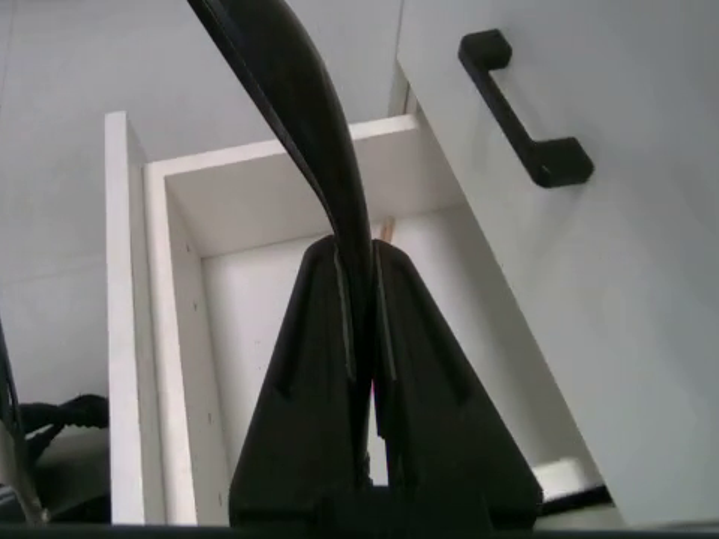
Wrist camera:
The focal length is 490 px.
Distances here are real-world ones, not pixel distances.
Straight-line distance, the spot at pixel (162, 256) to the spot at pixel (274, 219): 155 mm.
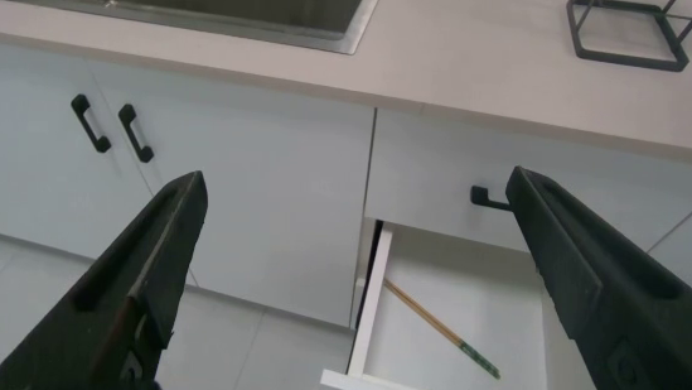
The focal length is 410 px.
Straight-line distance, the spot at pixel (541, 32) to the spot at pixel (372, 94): 238 mm.
